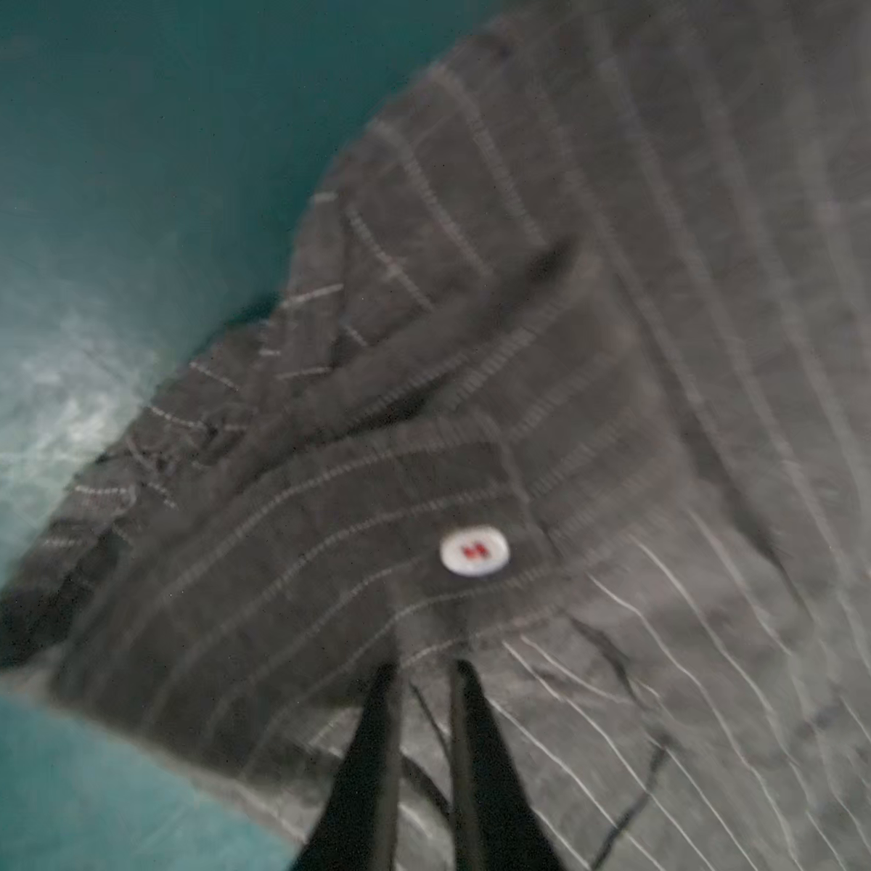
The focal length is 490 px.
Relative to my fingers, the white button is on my right.
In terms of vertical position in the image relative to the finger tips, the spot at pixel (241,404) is further up.
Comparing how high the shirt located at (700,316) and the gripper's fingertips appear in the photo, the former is higher.
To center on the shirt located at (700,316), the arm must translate right.
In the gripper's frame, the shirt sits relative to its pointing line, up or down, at 6.2 centimetres up.
